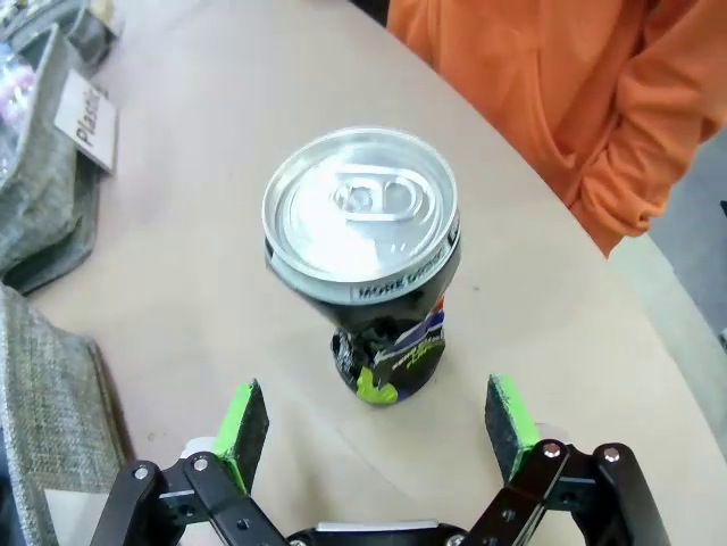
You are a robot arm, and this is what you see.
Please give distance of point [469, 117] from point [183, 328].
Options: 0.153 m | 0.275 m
0.275 m
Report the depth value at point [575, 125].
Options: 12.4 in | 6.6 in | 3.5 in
12.4 in
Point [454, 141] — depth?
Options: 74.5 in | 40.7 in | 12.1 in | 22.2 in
12.1 in
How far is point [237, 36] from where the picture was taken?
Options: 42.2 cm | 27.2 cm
42.2 cm
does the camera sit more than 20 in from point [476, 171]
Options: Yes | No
No
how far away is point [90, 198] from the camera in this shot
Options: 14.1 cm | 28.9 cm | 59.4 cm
28.9 cm
